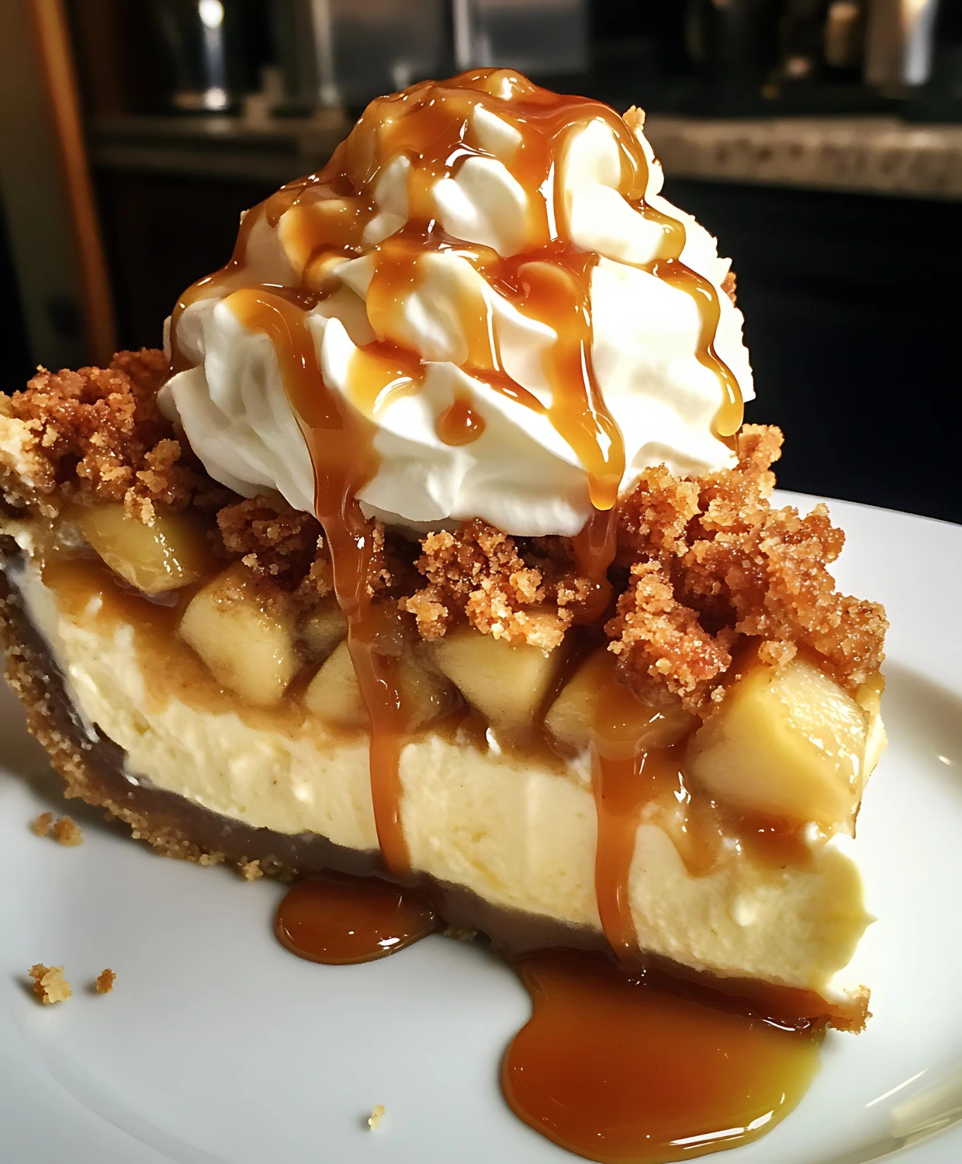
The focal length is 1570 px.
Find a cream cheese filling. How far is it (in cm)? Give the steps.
Pixel: (458, 819)
Edge pixels: (22, 597), (854, 947)
Span in the image = √((854 − 22)² + (947 − 597)²) = 903 px
Real span ≈ 11.3 cm
Depth = focal length × real span / span in the image = 1570 × 11.3 / 903 = 19.6 cm
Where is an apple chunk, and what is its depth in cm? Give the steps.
Pixel: (785, 747)
Edge pixels: (697, 733), (876, 756)
Span in the image = √((876 − 697)² + (756 − 733)²) = 180 px
Real span ≈ 2.0 cm
Depth = focal length × real span / span in the image = 1570 × 2.0 / 180 = 17.4 cm
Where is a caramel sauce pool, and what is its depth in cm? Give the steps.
Pixel: (351, 919)
Edge pixels: (275, 921), (437, 919)
Span in the image = √((437 − 275)² + (921 − 919)²) = 162 px
Real span ≈ 2.1 cm
Depth = focal length × real span / span in the image = 1570 × 2.1 / 162 = 20.4 cm
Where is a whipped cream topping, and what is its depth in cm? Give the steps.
Pixel: (474, 316)
Edge pixels: (171, 340), (724, 298)
Span in the image = √((724 − 171)² + (340 − 298)²) = 555 px
Real span ≈ 6.5 cm
Depth = focal length × real span / span in the image = 1570 × 6.5 / 555 = 18.4 cm
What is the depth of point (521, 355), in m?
0.181
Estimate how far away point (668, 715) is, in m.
0.178
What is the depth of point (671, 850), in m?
0.184
